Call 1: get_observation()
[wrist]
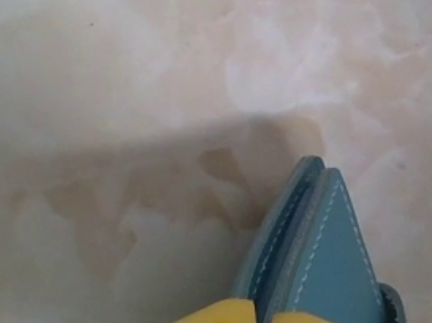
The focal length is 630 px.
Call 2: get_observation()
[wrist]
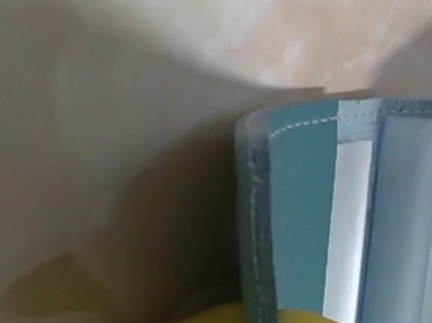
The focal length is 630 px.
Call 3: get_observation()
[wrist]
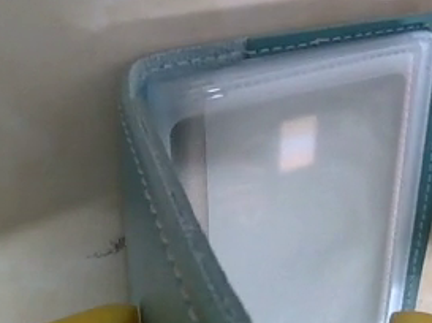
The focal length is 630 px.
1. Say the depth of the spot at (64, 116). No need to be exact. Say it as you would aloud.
four inches
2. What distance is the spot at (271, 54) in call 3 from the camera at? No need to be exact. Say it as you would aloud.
five inches
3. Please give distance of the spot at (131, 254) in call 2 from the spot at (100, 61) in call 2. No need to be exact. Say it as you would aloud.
one inch
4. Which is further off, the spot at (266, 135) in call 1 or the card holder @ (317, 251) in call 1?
the spot at (266, 135) in call 1
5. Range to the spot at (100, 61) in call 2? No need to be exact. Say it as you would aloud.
three inches
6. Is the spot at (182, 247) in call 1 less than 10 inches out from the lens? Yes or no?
yes
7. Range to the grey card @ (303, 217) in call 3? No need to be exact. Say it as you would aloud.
six inches
